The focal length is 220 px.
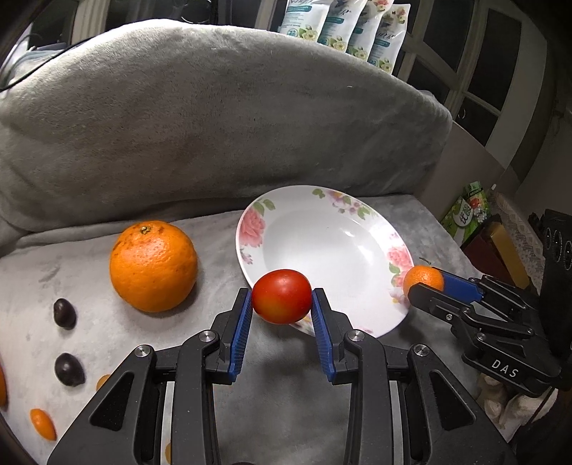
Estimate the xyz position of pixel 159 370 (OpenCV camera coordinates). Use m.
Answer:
(-0.045, 0.049, 0.061)

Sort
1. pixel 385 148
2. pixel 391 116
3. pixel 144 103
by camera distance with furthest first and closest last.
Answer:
pixel 385 148 → pixel 391 116 → pixel 144 103

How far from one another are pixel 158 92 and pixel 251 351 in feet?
0.674

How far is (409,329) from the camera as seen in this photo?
0.584 ft

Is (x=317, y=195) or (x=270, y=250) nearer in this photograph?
(x=270, y=250)

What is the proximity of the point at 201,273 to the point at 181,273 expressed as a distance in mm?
45

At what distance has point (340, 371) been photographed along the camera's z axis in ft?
0.209

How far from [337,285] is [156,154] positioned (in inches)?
7.88

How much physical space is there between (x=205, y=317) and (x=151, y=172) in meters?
0.131

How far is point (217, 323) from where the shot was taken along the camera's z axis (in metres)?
0.089

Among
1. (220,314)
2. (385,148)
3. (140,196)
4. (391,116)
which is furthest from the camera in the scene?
(385,148)

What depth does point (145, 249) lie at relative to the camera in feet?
0.412

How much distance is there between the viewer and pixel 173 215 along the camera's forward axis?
21.8 cm

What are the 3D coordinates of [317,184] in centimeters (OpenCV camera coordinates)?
(4.5, -6.7, 27.2)

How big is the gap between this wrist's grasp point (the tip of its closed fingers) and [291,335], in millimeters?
54

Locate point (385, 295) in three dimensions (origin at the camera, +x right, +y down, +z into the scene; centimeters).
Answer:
(9.8, 5.4, 18.5)

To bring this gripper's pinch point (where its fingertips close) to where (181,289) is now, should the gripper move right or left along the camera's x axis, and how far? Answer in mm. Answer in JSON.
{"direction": "left", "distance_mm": 70}

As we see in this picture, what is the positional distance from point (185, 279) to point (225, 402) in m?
0.092

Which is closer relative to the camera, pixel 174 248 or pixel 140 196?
pixel 174 248

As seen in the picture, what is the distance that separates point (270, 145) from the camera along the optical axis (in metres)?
0.198

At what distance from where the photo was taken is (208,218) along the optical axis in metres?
0.228

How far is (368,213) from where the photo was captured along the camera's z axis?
9.73 inches

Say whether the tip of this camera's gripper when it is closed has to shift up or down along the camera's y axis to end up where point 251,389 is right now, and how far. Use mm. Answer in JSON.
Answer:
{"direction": "down", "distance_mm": 71}

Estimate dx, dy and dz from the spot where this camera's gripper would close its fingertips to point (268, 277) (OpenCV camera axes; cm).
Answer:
(-0.7, -1.4, -1.5)

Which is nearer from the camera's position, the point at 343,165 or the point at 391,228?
the point at 391,228

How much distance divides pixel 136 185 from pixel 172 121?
69 millimetres

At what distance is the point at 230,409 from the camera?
0.113 meters
